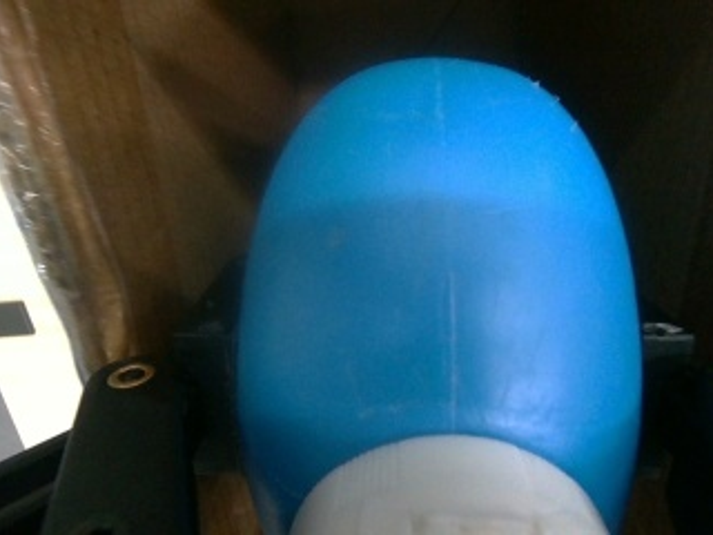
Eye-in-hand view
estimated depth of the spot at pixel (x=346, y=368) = 2.5 inches.
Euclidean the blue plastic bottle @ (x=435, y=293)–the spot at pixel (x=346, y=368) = 0.6 inches.
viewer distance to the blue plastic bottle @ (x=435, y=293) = 2.5 inches.
